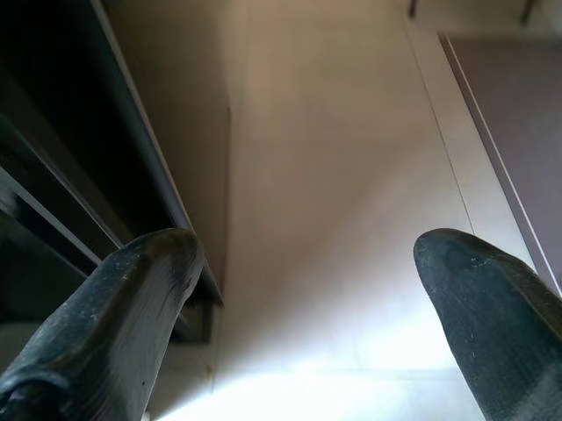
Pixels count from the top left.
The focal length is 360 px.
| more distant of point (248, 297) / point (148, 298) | point (248, 297) |
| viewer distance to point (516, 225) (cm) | 86 |
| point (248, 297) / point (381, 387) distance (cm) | 32 |
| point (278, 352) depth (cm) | 72 |
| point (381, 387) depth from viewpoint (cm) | 68 |
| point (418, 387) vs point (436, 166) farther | point (436, 166) |
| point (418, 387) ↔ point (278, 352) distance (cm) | 28 |
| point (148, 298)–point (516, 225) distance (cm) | 100 |
